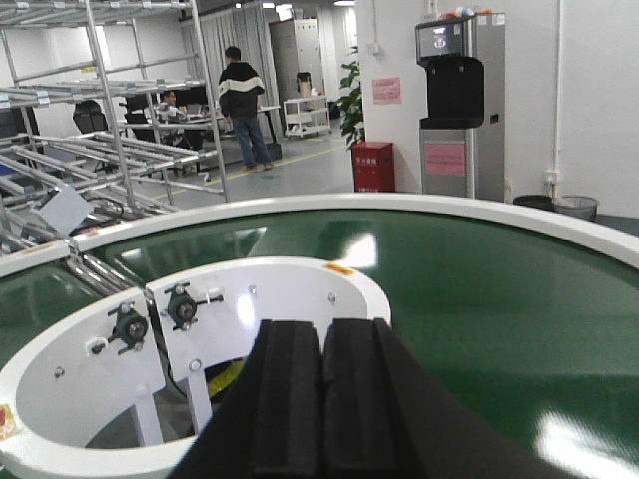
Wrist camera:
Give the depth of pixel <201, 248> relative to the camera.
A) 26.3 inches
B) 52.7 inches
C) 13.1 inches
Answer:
B
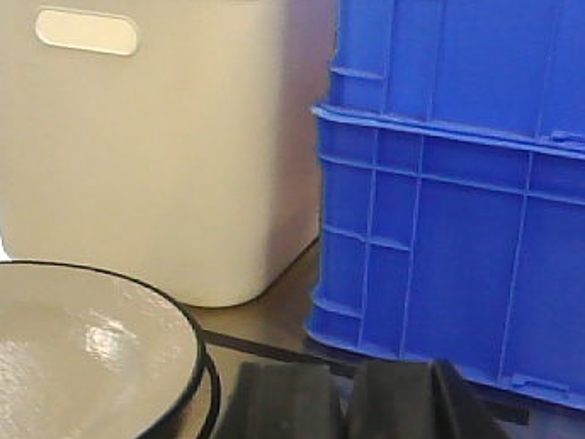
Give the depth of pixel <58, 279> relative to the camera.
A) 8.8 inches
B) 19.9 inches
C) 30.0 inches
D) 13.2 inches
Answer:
B
